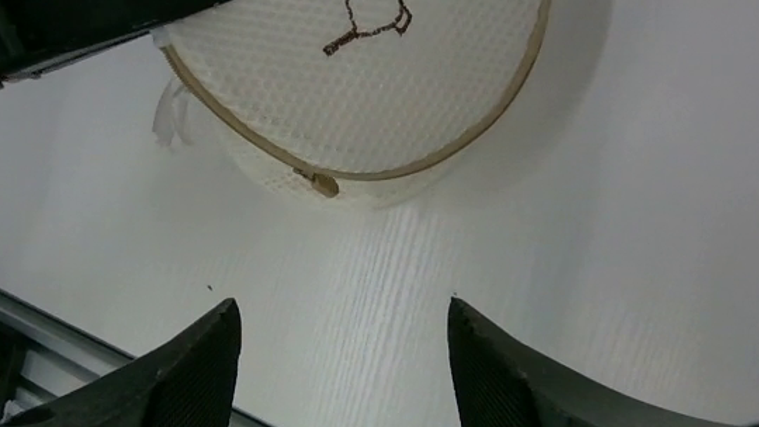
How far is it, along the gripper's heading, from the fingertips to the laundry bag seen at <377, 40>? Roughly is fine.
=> 12 centimetres.
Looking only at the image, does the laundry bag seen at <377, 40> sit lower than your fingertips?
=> No.
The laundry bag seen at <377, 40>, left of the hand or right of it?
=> Right.
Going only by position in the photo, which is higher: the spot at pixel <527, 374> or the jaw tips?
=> The jaw tips.
